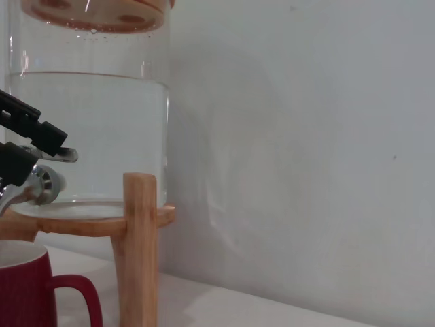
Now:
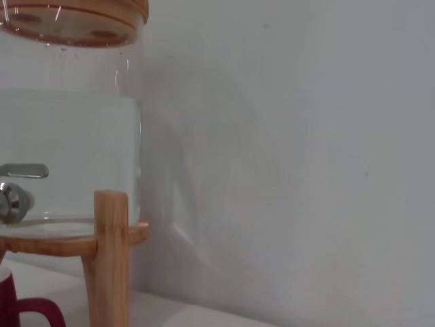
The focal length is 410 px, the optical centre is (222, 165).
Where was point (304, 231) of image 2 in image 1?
[330, 215]
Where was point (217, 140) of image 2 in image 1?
[243, 125]
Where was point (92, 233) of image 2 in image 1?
[121, 214]
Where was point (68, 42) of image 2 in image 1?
[98, 26]
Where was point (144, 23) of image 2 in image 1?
[171, 7]
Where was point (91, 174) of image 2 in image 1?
[120, 157]
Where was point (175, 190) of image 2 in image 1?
[201, 174]
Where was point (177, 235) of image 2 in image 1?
[203, 219]
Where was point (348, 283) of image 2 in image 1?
[375, 268]
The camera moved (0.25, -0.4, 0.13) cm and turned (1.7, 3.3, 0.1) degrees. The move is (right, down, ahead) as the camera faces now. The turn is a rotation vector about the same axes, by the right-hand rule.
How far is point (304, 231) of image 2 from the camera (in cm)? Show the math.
Match in image 1: (330, 215)
Lens distortion: small
Without the rotation = (330, 215) rotated by (-1.7, -3.3, -0.1) degrees = (306, 226)
Parallax in y = 226 - 231 = -5 px, too small to triangulate
Depth by eye ≈ 42.2 cm
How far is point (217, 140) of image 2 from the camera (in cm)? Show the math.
Match in image 1: (243, 125)
Lens distortion: small
Without the rotation = (243, 125) rotated by (-1.7, -3.3, -0.1) degrees = (219, 137)
Parallax in y = 137 - 140 = -3 px, too small to triangulate
Depth by eye ≈ 46.2 cm
